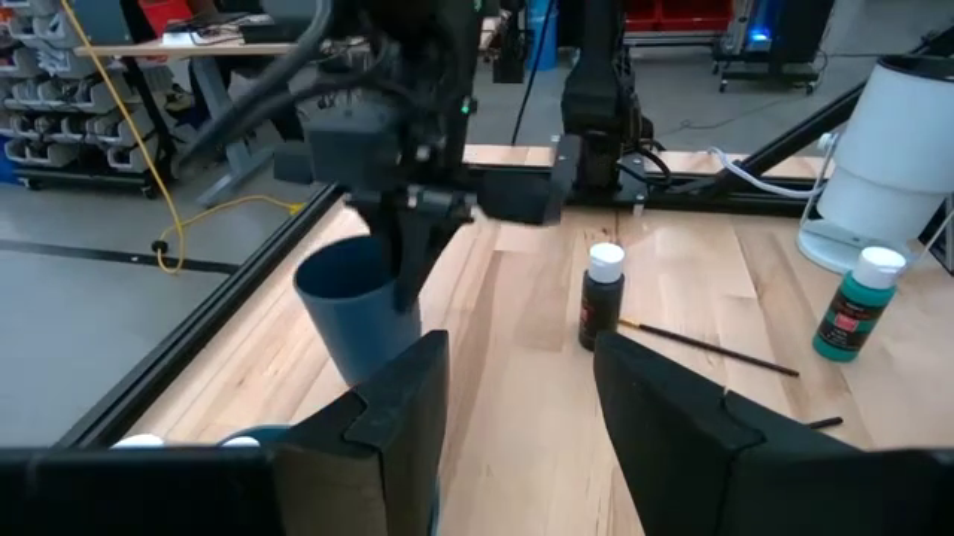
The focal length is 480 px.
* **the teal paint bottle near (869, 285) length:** 10.0 cm
